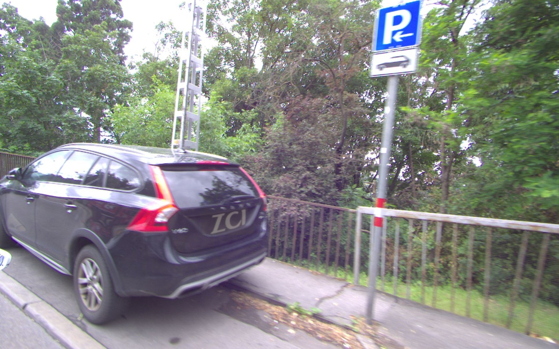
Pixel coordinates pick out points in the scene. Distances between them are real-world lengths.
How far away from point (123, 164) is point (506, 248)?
879 cm

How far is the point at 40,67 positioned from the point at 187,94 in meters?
12.4

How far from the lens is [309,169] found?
26.6ft

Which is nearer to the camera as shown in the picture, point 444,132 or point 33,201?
point 33,201

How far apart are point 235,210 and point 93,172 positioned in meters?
1.37

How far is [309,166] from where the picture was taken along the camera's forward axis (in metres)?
7.48

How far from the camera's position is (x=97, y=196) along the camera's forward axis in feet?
8.75

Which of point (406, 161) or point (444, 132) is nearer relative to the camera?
point (444, 132)

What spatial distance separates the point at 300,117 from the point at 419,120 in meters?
3.87

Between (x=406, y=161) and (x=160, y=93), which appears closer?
(x=160, y=93)

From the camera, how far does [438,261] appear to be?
256 inches

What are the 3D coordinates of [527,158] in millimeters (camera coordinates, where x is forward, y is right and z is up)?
(4519, 3874, 362)

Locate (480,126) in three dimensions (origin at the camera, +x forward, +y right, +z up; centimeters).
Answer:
(507, 353, 94)

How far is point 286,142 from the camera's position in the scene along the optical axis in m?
8.04

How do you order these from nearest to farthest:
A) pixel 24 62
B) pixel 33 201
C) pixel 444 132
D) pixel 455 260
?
pixel 33 201 < pixel 444 132 < pixel 455 260 < pixel 24 62

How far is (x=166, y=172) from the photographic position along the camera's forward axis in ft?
8.28

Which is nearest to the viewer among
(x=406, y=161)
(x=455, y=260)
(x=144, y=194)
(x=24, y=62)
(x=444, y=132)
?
(x=144, y=194)

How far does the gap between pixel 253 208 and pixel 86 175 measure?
1661 mm

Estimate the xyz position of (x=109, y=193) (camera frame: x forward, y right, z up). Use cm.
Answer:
(249, -148, -9)

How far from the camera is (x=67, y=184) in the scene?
2.95 metres

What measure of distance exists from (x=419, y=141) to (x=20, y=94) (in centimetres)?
1822

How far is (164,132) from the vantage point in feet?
31.9

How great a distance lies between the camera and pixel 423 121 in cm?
489
